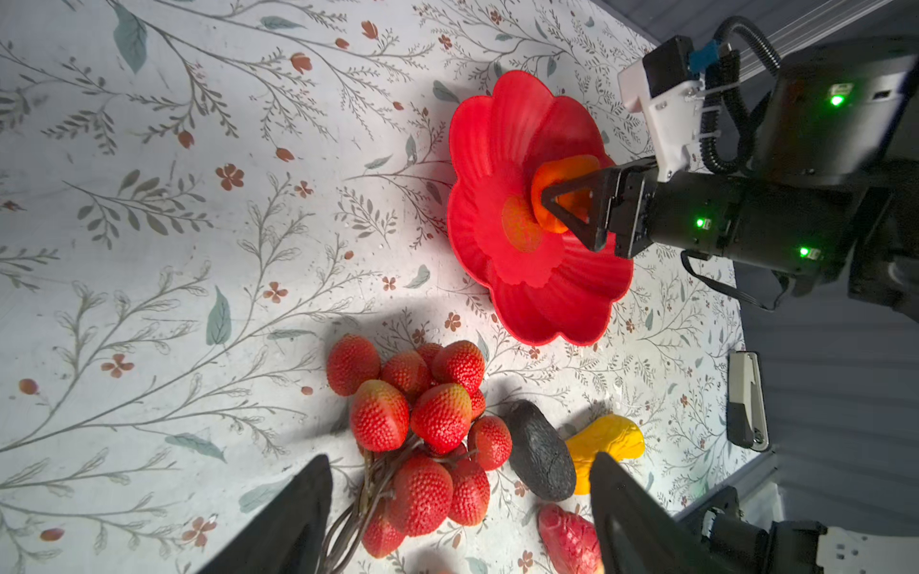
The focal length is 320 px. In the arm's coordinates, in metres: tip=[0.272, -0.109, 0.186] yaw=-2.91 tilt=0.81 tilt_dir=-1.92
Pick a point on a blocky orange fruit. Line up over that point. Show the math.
Blocky orange fruit: pixel (542, 182)
Spot straight below the gripper: (365, 415)
Error right in the picture ≈ 0.176 m
Error up in the picture ≈ 0.191 m
Picture right, in the arm's axes = (cos(yaw), sin(yaw)) = (cos(-2.91), sin(-2.91)) = (-0.973, -0.230)
Picture up, in the arm's axes = (-sin(yaw), cos(yaw)) = (0.230, -0.973)
Move = error right × picture right + error up × picture up = 0.176 × (-0.973, -0.230) + 0.191 × (0.230, -0.973) = (-0.127, -0.226) m
Target = tip + move = (0.272, -0.109) + (-0.127, -0.226) = (0.145, -0.335) m
Distance to move = √((-0.127)² + (-0.226)²) = 0.259 m
Lined up before the move (within 0.02 m)? 0.259 ≥ 0.02, so no
